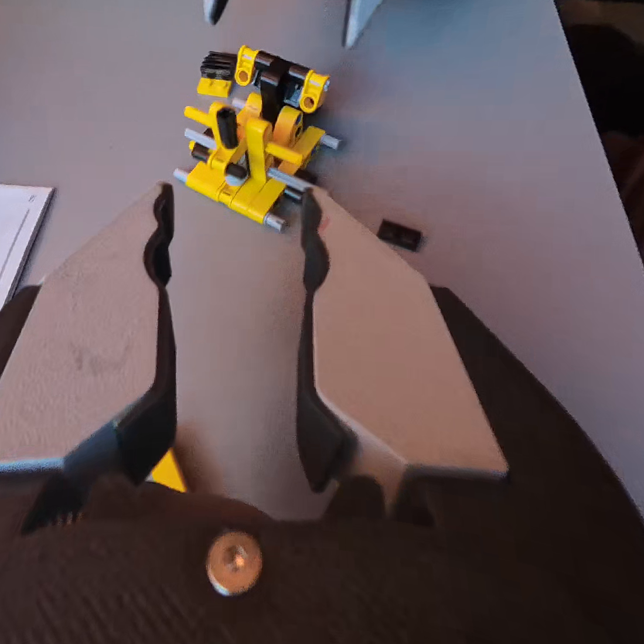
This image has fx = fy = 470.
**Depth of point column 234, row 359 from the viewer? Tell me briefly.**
Its depth is about 178 millimetres.

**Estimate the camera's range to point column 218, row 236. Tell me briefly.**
Roughly 193 millimetres.

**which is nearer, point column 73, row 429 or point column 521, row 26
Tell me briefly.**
It's point column 73, row 429.

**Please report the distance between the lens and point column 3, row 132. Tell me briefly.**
Somewhere near 201 millimetres.

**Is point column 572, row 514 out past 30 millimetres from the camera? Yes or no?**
Yes

